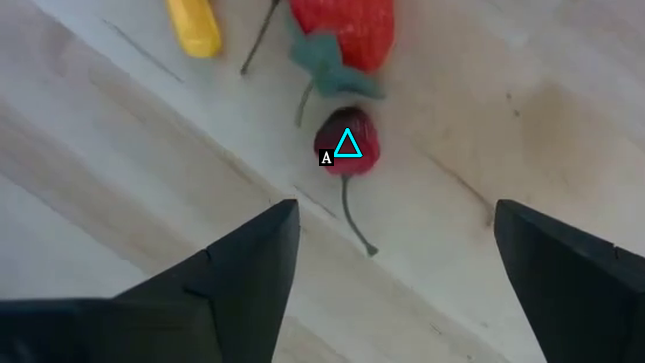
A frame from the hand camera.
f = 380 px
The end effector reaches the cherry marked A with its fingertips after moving 0.02m to the left, 0.02m up and 0.02m forward.
